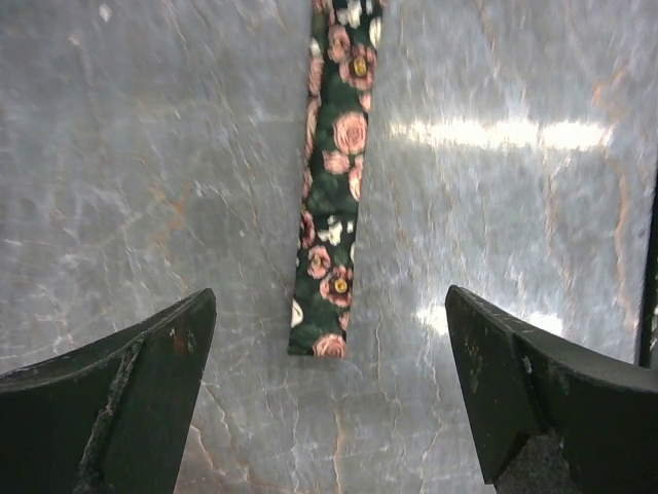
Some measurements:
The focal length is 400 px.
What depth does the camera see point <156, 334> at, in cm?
10.1 cm
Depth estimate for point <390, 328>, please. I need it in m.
0.259 m
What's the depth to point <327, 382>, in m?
0.264 m
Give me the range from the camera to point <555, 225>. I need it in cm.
24.8 cm
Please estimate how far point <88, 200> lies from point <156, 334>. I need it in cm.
21.1 cm
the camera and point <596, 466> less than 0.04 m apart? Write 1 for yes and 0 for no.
0
